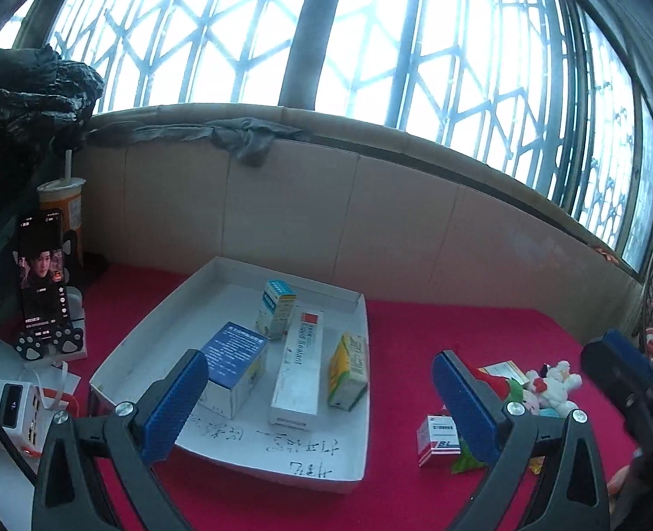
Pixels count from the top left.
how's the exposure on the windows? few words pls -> Overexposed, blown out to white in places
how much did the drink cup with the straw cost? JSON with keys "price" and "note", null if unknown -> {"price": null, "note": "can't tell the price from the photo"}
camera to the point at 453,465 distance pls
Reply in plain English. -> 19.7cm, roughly.
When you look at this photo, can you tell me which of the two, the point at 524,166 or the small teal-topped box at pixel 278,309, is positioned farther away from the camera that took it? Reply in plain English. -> The point at 524,166 lies farther out.
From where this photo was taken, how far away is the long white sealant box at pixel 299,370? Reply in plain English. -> The depth is 26.3cm.
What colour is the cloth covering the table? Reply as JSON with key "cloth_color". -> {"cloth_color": "pinkish red"}
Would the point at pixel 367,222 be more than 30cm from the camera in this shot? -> yes
